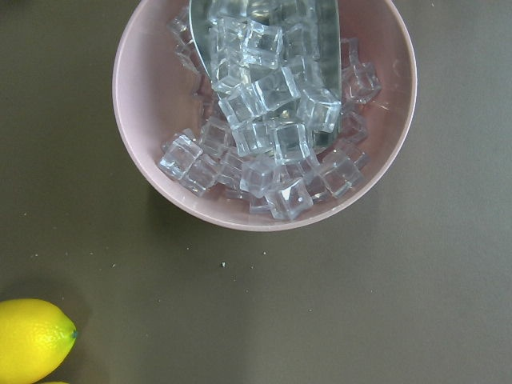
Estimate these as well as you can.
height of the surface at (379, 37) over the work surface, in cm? ~7.2 cm
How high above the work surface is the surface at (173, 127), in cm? ~3.3 cm
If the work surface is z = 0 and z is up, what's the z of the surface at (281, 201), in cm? ~7.7 cm
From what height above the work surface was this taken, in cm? ~33.2 cm
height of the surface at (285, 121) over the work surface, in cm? ~8.5 cm
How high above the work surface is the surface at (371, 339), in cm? ~0.0 cm
